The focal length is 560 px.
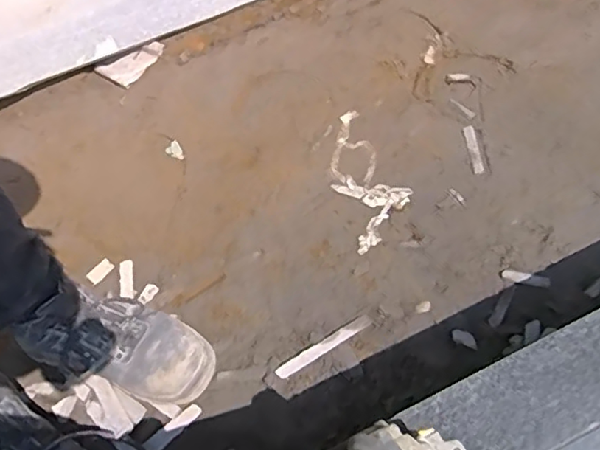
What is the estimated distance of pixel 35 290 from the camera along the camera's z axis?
26.08 inches

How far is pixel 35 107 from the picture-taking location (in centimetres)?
107.5

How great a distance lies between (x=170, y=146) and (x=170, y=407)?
0.46 meters

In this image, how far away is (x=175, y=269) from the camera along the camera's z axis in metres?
0.88

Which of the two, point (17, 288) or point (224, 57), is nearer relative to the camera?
point (17, 288)

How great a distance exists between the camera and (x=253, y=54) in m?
1.07

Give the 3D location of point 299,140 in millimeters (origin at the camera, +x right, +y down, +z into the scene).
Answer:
(-1, -149, 981)

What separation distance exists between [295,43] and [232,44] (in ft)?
0.40

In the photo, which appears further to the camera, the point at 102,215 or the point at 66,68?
the point at 66,68

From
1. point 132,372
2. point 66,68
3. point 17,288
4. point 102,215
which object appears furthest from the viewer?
point 66,68

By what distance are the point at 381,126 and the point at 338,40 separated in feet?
0.72

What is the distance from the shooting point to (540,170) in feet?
2.85

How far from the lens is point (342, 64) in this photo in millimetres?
1050

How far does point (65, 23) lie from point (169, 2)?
0.649 feet

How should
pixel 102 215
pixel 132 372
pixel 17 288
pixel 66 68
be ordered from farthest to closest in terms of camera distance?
1. pixel 66 68
2. pixel 102 215
3. pixel 132 372
4. pixel 17 288

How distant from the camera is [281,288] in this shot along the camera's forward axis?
32.96 inches

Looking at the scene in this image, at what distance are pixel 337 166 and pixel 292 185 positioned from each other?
0.274 ft

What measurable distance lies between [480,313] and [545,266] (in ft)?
0.42

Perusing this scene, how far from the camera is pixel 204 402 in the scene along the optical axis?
763 millimetres

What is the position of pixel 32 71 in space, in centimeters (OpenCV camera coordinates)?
(-50.1, -28.7, 103.9)

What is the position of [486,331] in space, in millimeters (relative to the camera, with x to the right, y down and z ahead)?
(264, 151, 788)

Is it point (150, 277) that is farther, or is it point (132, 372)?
point (150, 277)

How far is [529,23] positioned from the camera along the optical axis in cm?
110.2
